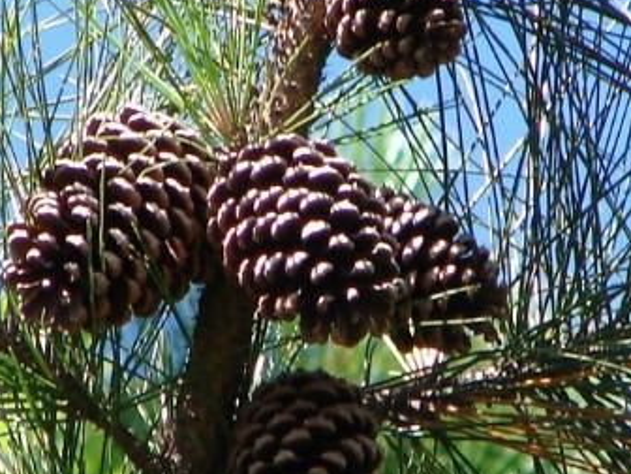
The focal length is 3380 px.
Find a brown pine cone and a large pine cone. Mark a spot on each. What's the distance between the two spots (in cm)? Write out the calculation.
Brown pine cone: at (307, 239), depth: about 138.7 cm
Large pine cone: at (111, 224), depth: about 140.6 cm
Difference across the image: about 8.2 cm
Depth difference = 140.6 - 138.7 = 1.9 cm
Straight-line distance = sqrt(difference across the image^2 + depth difference^2) = sqrt(8.2^2 + 1.9^2) = 8.4 cm
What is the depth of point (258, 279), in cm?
139.4
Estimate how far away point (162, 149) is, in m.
1.446
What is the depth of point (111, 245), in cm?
140.3
